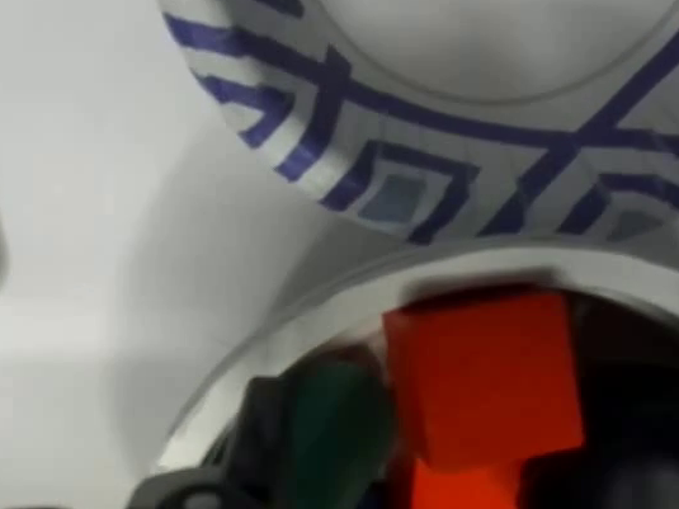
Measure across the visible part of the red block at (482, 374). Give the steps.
Actual size: about 3.1 cm
Opposite edges: (473, 297), (494, 464)
Size in the image = sqrt((494 - 473)^2 + (464 - 297)^2) = 168 px
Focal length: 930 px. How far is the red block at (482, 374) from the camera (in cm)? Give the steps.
Distance = focal length * actual size / size in the image = 930 * 3.1 / 168 = 17.2 cm
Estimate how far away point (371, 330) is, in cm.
21.1
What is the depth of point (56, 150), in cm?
20.7
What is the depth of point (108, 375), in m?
0.235
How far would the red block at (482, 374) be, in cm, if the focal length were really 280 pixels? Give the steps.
Distance = focal length * actual size / size in the image = 280 * 3.1 / 168 = 5.2 cm
